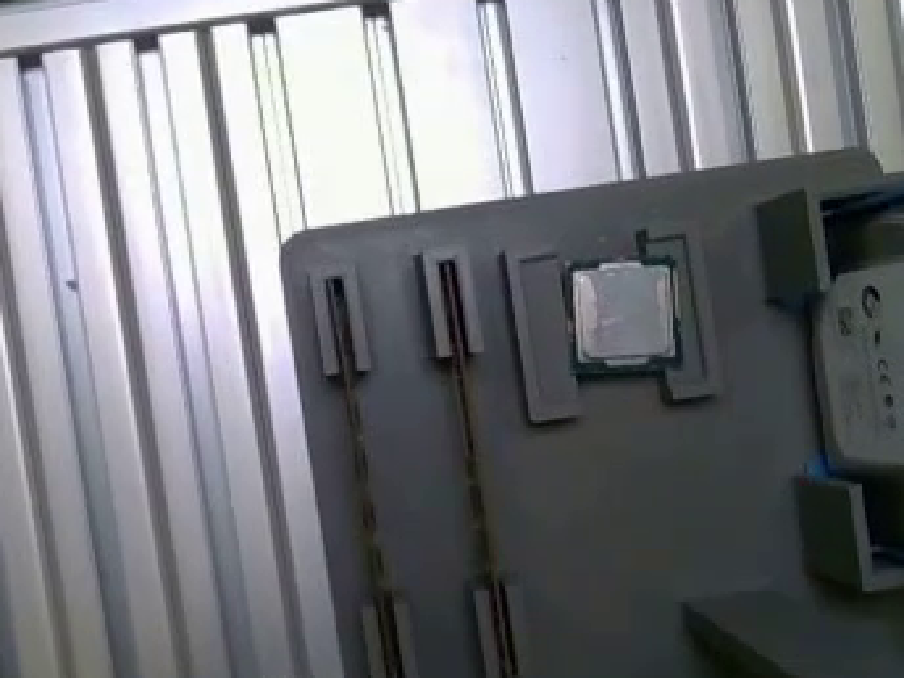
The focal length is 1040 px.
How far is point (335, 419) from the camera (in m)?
0.35
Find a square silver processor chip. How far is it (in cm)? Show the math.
Pixel: (626, 300)
Opposite edges: (621, 261), (627, 366)
Span in pixels = sqrt((627 - 621)^2 + (366 - 261)^2) = 105 px
True span ≈ 3.4 cm
Distance = focal length * true span / span in pixels = 1040 * 3.4 / 105 = 33.7 cm
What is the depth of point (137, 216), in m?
0.35
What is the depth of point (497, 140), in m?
0.35
